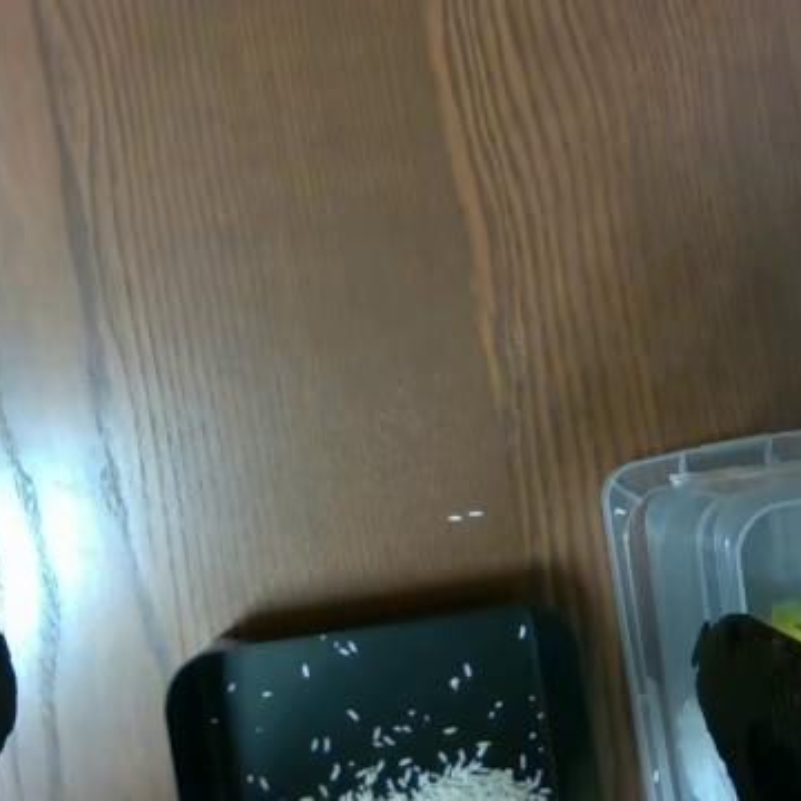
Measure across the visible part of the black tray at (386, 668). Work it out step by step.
Actual size ≈ 20.7 cm
Edges: (167, 706), (581, 702)
Size in the image = √((581 − 167)² + (706 − 702)²) = 414 px
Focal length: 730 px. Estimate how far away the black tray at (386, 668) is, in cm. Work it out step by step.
Distance = focal length × actual size / size in the image = 730 × 20.7 / 414 = 36.5 cm
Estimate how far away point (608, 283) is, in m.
0.370
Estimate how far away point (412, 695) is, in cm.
36.2
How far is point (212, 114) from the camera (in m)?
0.362
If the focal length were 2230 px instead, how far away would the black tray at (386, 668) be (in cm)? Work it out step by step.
Distance = focal length × actual size / size in the image = 2230 × 20.7 / 414 = 111.5 cm
